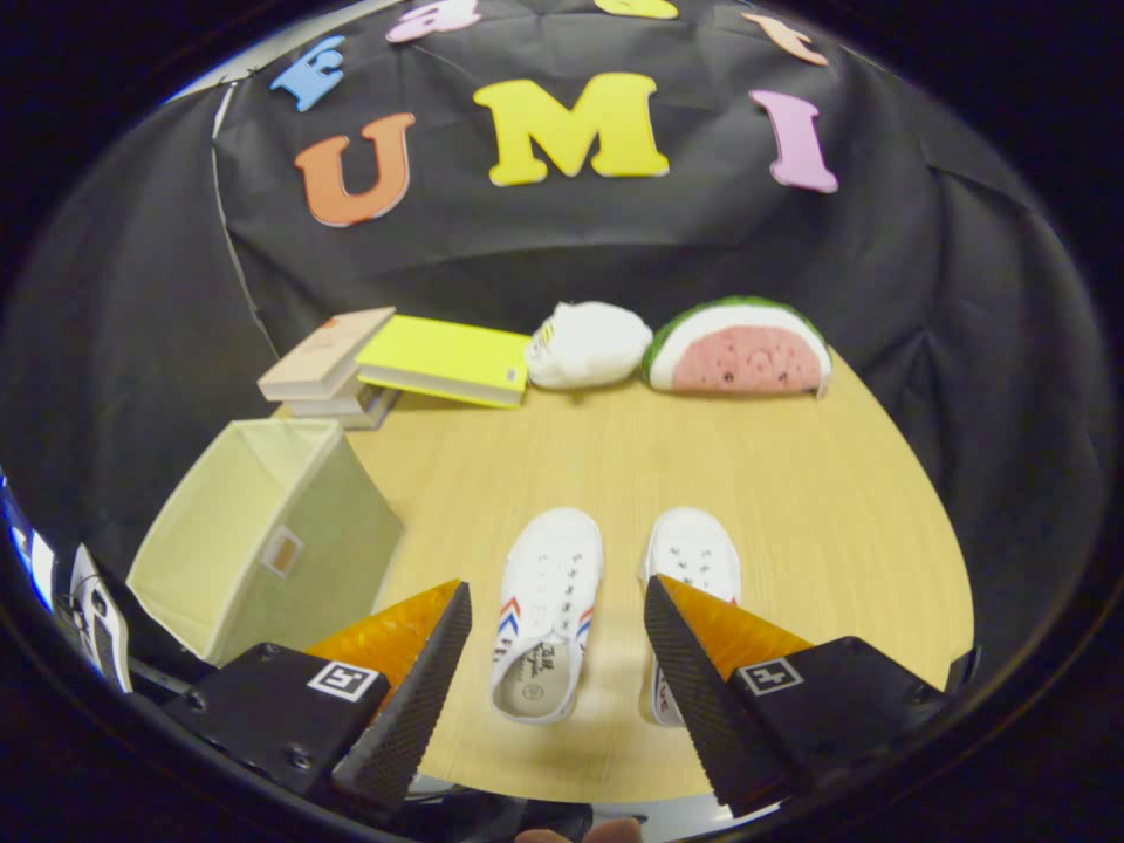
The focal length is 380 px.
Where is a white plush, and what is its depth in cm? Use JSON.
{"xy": [588, 343], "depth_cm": 51.8}
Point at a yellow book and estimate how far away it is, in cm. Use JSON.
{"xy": [446, 361], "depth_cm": 53.9}
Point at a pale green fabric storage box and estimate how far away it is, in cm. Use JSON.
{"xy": [266, 539], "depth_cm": 20.2}
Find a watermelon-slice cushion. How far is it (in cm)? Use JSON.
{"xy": [740, 348], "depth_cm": 46.0}
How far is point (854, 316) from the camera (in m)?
0.646
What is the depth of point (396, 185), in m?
0.577
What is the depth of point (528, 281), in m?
0.716
